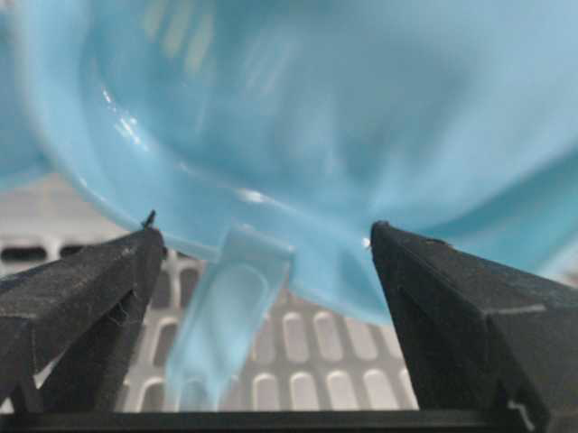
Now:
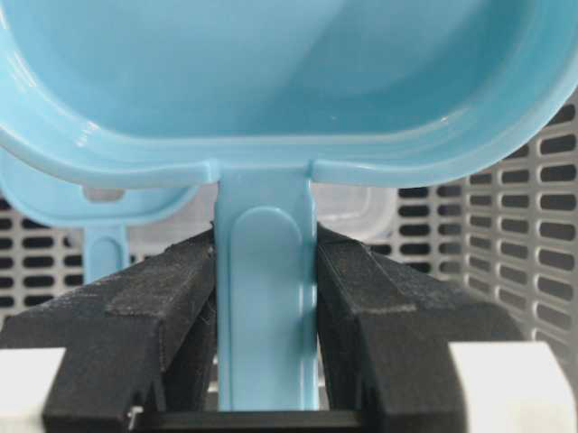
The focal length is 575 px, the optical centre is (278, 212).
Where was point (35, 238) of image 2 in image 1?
out of view
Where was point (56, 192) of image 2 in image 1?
out of view
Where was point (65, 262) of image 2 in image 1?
out of view
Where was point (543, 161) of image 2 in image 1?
out of view
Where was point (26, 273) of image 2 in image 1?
out of view
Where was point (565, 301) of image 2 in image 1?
out of view
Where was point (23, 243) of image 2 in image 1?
out of view
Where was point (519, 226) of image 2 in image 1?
out of view
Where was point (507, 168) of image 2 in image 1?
out of view
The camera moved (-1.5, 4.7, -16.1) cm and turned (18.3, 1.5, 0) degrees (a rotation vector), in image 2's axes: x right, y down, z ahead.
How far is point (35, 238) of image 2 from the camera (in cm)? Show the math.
In image 1: out of view, so can't triangulate
Depth ≈ 41.6 cm
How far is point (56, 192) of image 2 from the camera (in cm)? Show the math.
In image 1: out of view, so can't triangulate
Depth ≈ 33.3 cm
